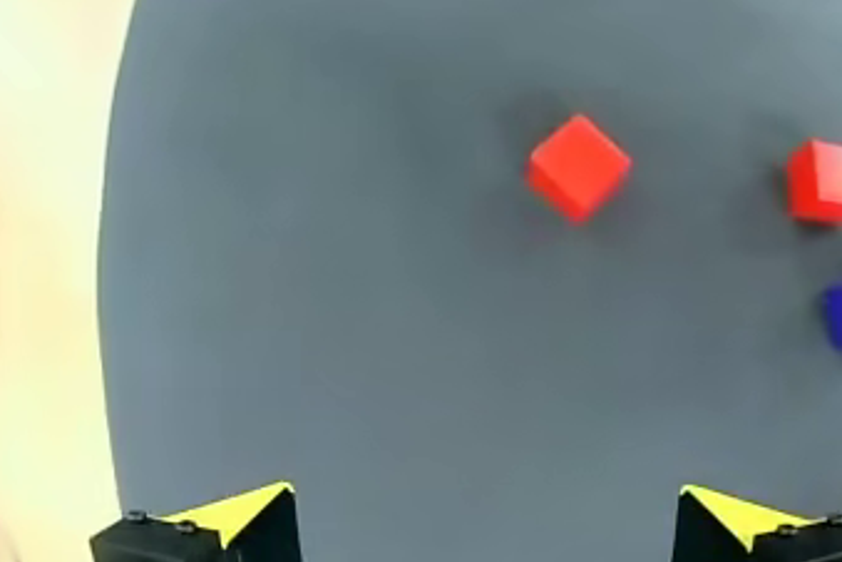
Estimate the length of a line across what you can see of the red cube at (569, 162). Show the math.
True size ≈ 3.7 cm
Endpoints: (545, 138), (608, 201)
Size in pixels = √((608 - 545)² + (201 - 138)²) = 89 px
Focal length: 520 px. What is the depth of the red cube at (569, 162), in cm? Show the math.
Depth = focal length · true size / size in pixels = 520 · 3.7 / 89 = 21.6 cm
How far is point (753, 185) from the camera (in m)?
0.227
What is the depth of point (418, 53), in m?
0.249
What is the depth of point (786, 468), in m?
0.208
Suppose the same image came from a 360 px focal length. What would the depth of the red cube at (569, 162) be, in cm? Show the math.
Depth = focal length · true size / size in pixels = 360 · 3.7 / 89 = 15.0 cm
